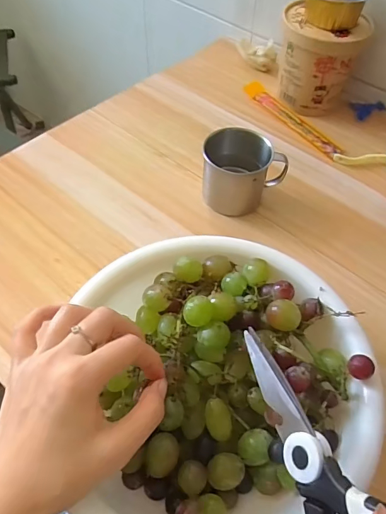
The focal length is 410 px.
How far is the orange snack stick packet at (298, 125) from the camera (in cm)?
56.7
